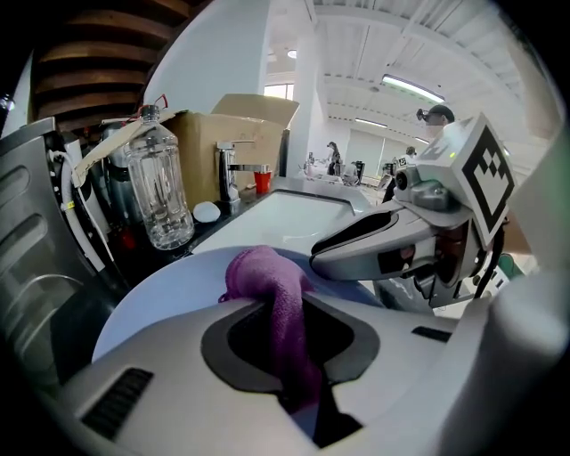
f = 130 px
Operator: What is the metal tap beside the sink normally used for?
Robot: Running water for washing
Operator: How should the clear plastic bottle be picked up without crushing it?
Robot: Grip it gently around the middle
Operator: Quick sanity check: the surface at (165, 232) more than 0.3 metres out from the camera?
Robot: No.
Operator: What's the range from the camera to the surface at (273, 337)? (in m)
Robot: ~0.08 metres.
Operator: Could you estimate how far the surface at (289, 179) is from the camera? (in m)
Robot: ~0.73 metres.
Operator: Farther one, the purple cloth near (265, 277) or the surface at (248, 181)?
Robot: The surface at (248, 181).
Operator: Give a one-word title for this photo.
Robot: Robotics
